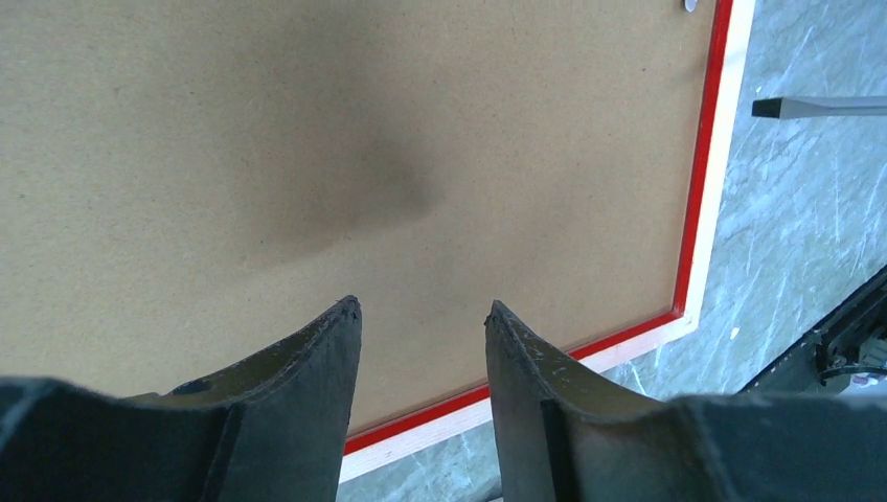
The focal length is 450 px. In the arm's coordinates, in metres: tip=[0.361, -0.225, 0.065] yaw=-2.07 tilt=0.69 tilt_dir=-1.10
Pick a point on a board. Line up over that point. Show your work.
Board: pixel (314, 127)
Going straight down, the gripper lands at: (384, 265)
Offset right in the picture ≈ -0.025 m
Offset up in the picture ≈ 0.056 m
Picture right, in the arm's axes = (cos(yaw), sin(yaw)) = (cos(-2.07), sin(-2.07)) = (-0.479, -0.878)
Picture up, in the arm's axes = (-sin(yaw), cos(yaw)) = (0.878, -0.479)
Move = offset right × picture right + offset up × picture up = -0.025 × (-0.479, -0.878) + 0.056 × (0.878, -0.479) = (0.061, -0.005) m
Goal = tip + move = (0.361, -0.225) + (0.061, -0.005) = (0.422, -0.230) m
Length of the move = √(0.061² + (-0.005)²) = 0.061 m
Lined up already (within 0.02 m)? 0.061 ≥ 0.02, so no
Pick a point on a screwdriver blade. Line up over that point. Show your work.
Screwdriver blade: pixel (825, 105)
Going straight down, the gripper lands at: (384, 265)
Offset right in the picture ≈ 0.151 m
Offset up in the picture ≈ 0.065 m
Picture right, in the arm's axes = (cos(yaw), sin(yaw)) = (cos(-2.07), sin(-2.07)) = (-0.479, -0.878)
Picture up, in the arm's axes = (-sin(yaw), cos(yaw)) = (0.878, -0.479)
Move = offset right × picture right + offset up × picture up = 0.151 × (-0.479, -0.878) + 0.065 × (0.878, -0.479) = (-0.015, -0.164) m
Goal = tip + move = (0.361, -0.225) + (-0.015, -0.164) = (0.346, -0.389) m
Length of the move = √((-0.015)² + (-0.164)²) = 0.165 m
Lined up already (within 0.02 m)? 0.165 ≥ 0.02, so no
